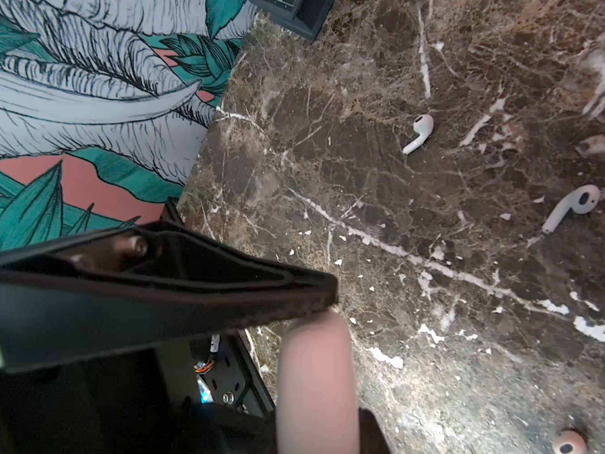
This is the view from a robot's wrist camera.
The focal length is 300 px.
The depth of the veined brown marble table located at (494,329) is nineteen centimetres.
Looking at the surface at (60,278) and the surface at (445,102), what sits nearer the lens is the surface at (60,278).
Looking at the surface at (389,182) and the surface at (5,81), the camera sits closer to the surface at (389,182).
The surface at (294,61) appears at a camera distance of forty-one centimetres.
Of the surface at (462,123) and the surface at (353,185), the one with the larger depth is the surface at (353,185).
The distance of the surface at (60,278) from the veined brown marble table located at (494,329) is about twenty-three centimetres.
